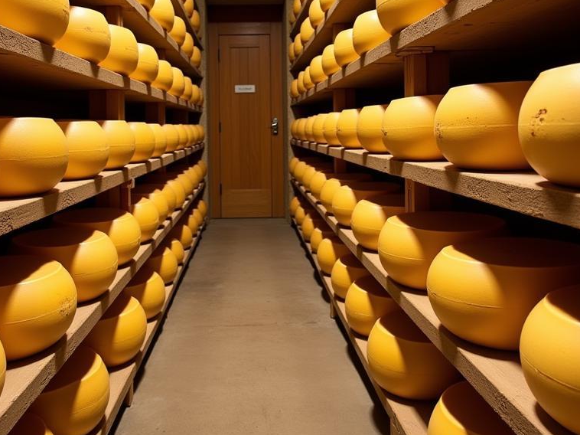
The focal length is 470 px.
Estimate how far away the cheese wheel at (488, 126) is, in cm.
104.2
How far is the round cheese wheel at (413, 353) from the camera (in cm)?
152.3
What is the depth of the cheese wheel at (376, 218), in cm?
189.7
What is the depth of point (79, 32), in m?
1.552
